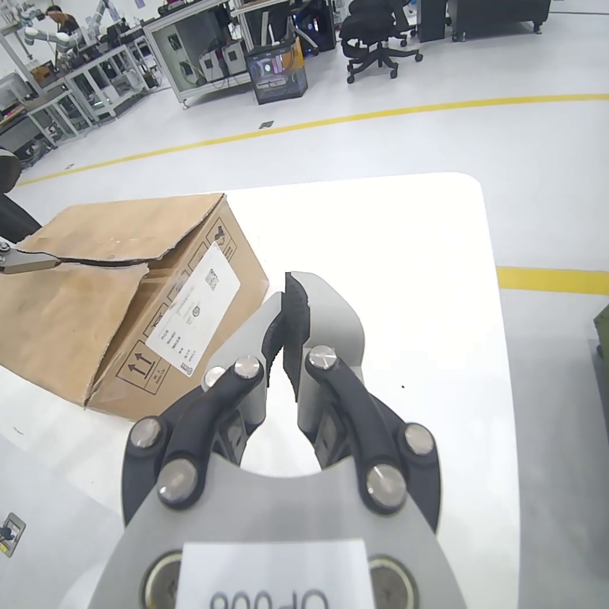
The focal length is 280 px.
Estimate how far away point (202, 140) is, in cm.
251.3
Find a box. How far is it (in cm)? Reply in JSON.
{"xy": [74, 312], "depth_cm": 25.7}
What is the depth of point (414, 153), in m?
1.52
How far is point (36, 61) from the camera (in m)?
3.97
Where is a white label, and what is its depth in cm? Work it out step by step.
Pixel: (190, 312)
Endpoints: (166, 360), (230, 266)
Apparent span = √((230 - 166)² + (360 - 266)²) = 114 px
True span ≈ 12.5 cm
Depth = focal length · true span / apparent span = 280 · 12.5 / 114 = 30.7 cm
